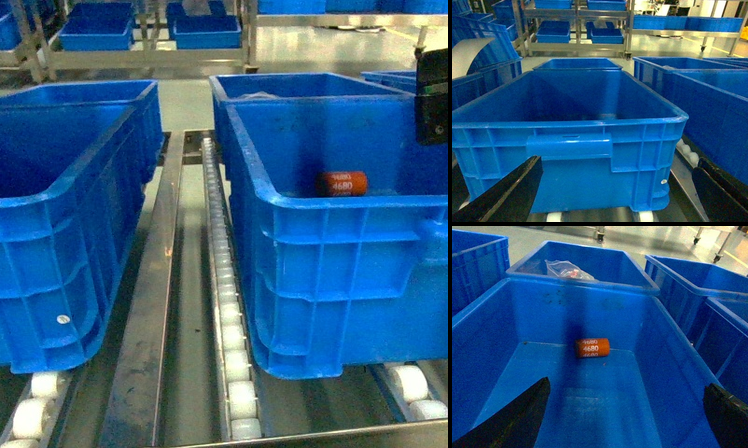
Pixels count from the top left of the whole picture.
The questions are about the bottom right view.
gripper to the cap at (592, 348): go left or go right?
Measured against the claw, the cap at (592, 348) lies left.
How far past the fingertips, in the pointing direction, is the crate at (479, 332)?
Measured along the approach axis, the fingertips are short of the crate at (479, 332) by 17.3 cm.
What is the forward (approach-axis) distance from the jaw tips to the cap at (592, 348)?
The approach-axis offset between the TCP and the cap at (592, 348) is 29.2 cm.
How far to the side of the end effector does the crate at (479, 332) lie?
The lateral move that lines the hand up with the crate at (479, 332) is 20.2 cm to the left.
